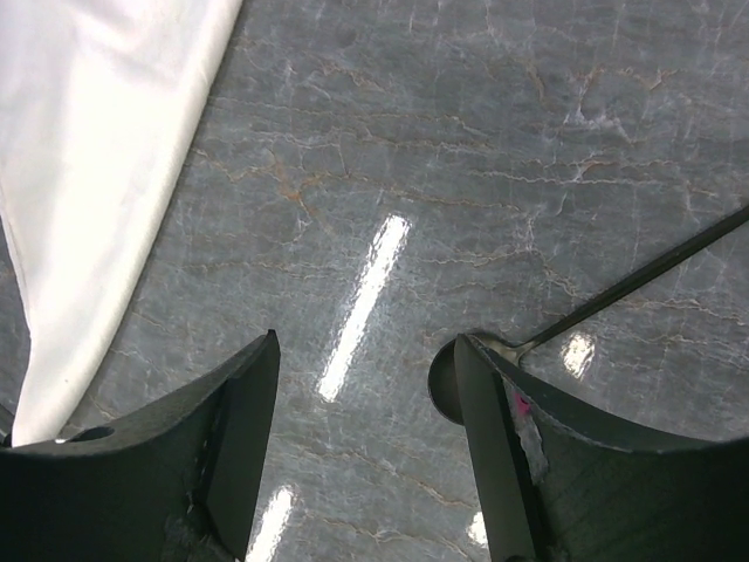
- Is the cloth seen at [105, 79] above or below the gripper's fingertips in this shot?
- above
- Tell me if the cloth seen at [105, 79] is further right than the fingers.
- nope
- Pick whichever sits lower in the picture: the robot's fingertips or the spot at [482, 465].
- the spot at [482, 465]
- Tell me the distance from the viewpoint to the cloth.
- 35.6 cm
